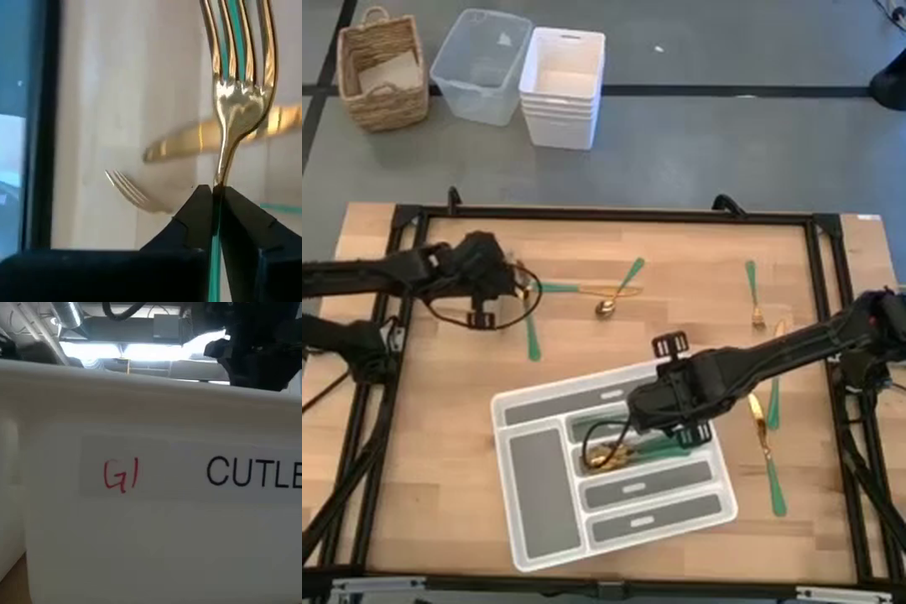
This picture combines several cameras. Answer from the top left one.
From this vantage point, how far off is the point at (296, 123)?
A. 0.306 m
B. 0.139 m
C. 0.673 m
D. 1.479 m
B. 0.139 m
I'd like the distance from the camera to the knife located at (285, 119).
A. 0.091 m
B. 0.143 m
B. 0.143 m
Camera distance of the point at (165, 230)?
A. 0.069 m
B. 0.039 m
A. 0.069 m
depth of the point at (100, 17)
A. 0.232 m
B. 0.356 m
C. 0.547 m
A. 0.232 m
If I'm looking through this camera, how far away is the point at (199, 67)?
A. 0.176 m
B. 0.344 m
A. 0.176 m
